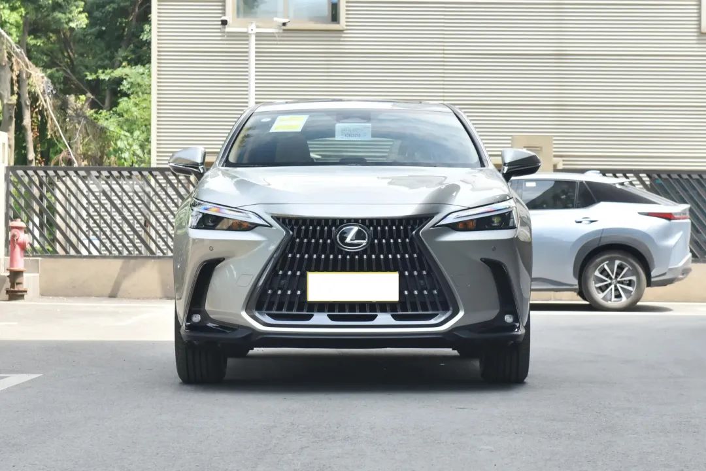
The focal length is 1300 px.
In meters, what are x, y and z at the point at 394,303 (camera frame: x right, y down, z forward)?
(0.21, 0.35, 6.72)

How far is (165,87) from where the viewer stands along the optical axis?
83.6 ft

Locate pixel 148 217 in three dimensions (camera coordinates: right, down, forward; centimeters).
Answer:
(-250, -22, 1592)

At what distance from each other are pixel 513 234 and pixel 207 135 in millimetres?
19141

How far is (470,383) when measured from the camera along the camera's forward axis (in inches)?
296

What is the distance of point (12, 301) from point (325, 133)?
7884 mm

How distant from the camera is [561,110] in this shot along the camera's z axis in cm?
2567

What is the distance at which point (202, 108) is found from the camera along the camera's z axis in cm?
2556

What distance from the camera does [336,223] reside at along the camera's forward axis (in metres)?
6.69

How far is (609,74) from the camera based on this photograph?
84.3 ft

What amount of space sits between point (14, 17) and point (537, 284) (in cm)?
3506

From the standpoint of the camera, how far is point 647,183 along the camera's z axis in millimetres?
15930

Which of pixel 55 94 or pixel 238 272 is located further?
pixel 55 94

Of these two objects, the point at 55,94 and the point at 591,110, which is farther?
the point at 55,94

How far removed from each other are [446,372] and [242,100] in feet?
59.2

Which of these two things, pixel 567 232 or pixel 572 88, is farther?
pixel 572 88

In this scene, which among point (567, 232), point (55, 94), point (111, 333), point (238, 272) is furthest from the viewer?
point (55, 94)

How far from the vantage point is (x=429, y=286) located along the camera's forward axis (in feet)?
22.1

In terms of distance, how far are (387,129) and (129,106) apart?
40363mm

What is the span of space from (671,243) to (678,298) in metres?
1.82

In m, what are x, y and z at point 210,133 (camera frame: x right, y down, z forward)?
(-2.79, -2.01, 25.56)

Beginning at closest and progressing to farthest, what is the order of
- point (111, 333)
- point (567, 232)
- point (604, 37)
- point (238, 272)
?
1. point (238, 272)
2. point (111, 333)
3. point (567, 232)
4. point (604, 37)

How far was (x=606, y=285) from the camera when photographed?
1427cm
